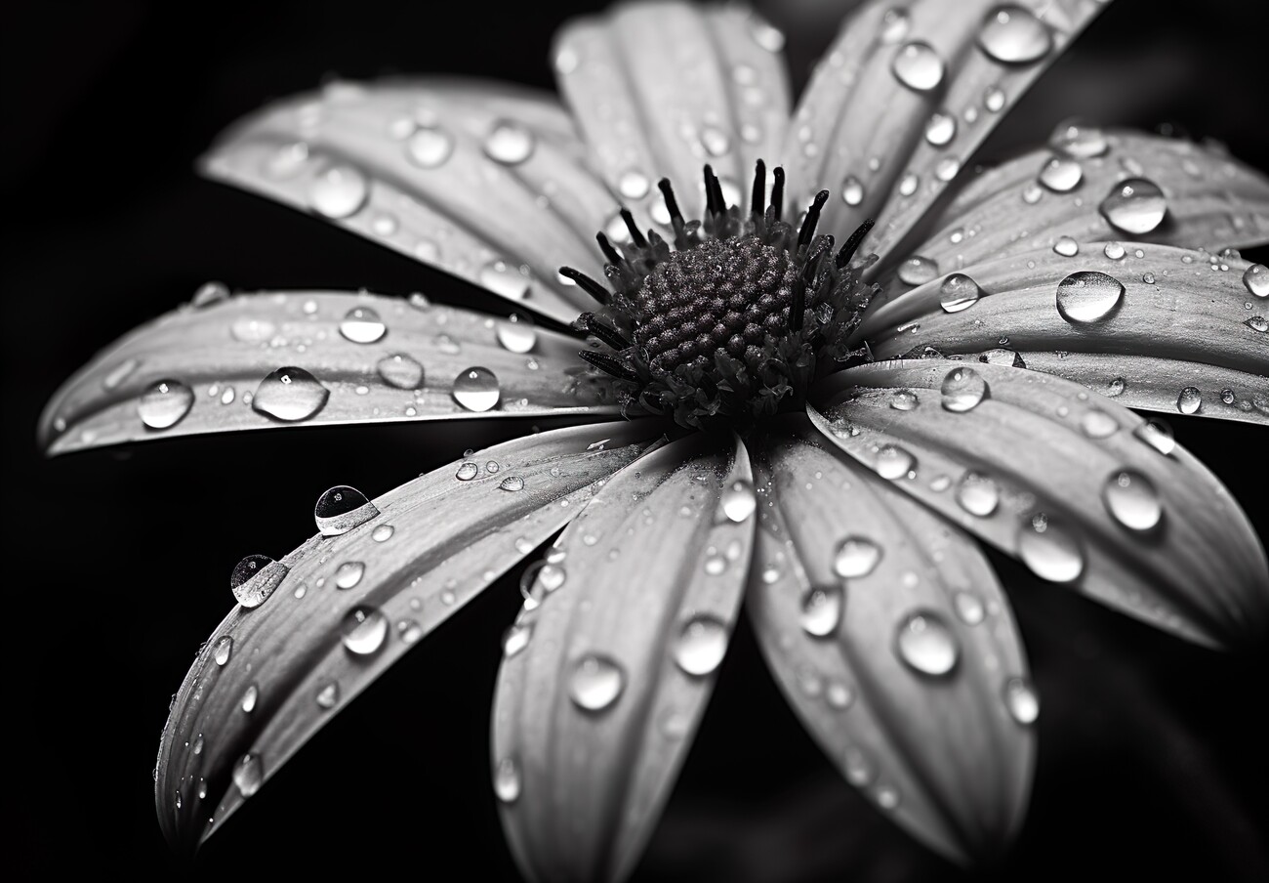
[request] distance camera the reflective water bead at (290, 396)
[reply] ~0.075m
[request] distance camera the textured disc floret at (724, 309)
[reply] ~0.077m
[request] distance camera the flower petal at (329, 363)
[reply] ~0.076m
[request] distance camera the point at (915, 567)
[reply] ~0.061m
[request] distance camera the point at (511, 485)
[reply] ~0.071m
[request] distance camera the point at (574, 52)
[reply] ~0.093m
